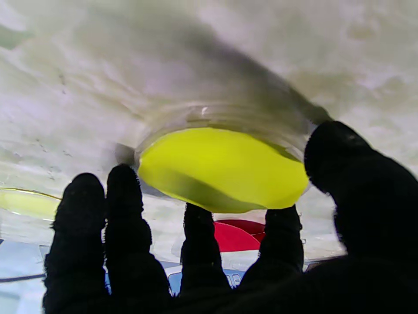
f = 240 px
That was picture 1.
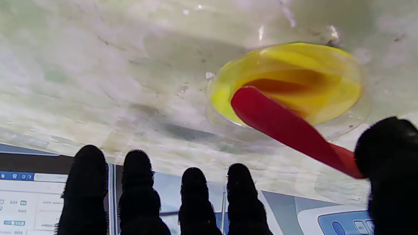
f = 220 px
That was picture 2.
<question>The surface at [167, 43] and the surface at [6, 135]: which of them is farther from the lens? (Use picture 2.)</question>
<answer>the surface at [6, 135]</answer>
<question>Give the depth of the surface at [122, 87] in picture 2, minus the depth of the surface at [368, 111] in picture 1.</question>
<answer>1.6 inches</answer>
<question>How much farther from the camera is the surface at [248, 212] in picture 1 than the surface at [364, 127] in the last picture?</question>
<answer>2.0 inches</answer>
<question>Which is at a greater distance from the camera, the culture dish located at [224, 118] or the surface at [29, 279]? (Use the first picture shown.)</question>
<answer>the surface at [29, 279]</answer>
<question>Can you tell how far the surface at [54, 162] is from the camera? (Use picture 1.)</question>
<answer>5.5 inches</answer>
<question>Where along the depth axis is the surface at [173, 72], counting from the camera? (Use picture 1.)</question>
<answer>3.2 inches</answer>
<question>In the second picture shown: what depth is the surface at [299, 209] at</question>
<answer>17.5 inches</answer>
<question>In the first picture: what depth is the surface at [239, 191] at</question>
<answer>4.6 inches</answer>
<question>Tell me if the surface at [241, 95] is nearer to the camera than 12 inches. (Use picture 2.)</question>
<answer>yes</answer>
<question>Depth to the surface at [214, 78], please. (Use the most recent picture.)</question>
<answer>4.9 inches</answer>
